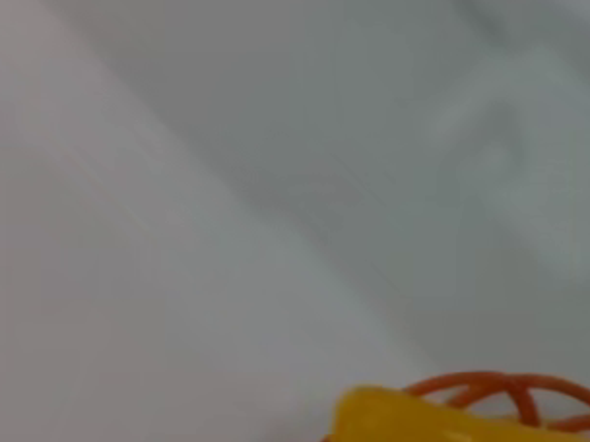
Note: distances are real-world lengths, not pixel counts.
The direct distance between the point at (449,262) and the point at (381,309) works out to 2.3 cm.
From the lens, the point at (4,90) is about 28.4 cm away.
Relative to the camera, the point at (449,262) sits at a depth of 29.1 cm.
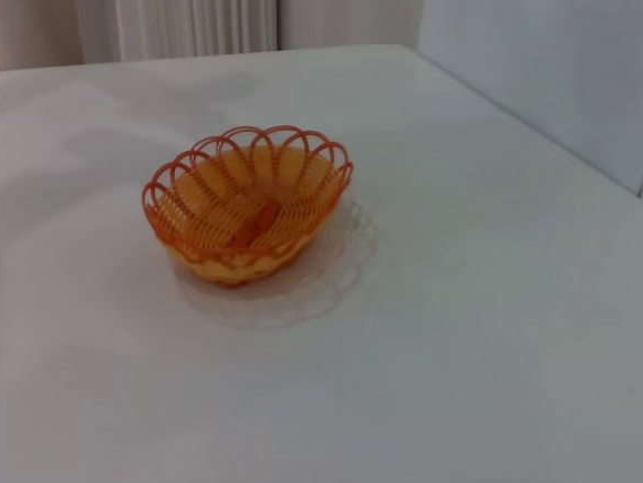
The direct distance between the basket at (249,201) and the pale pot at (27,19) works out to 107.0 cm.
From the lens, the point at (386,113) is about 66.5 cm away.
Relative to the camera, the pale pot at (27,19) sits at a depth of 133.2 cm.
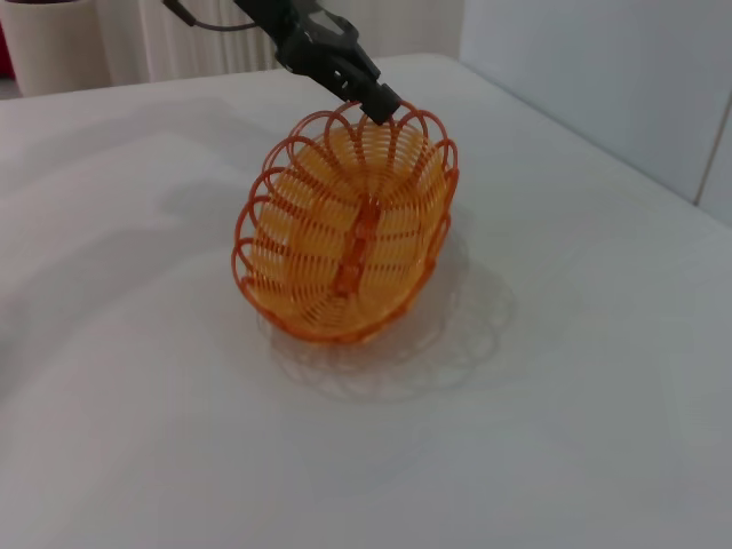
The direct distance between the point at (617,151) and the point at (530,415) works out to 33.9 cm.
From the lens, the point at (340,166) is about 45.8 cm away.
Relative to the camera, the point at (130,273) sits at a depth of 44.1 cm.
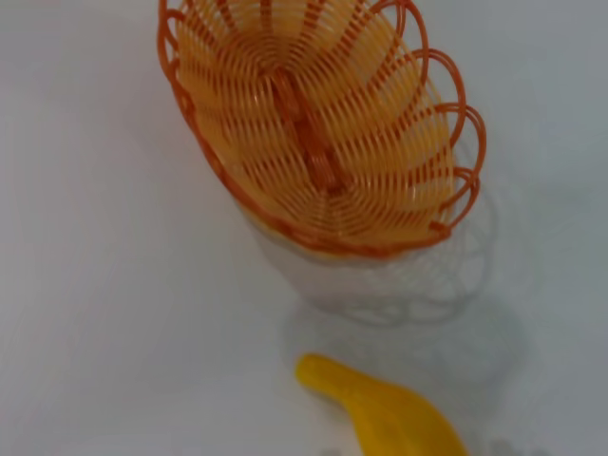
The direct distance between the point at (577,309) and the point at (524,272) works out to 2.7 cm.
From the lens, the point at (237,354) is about 22.9 cm away.
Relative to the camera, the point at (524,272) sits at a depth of 26.2 cm.
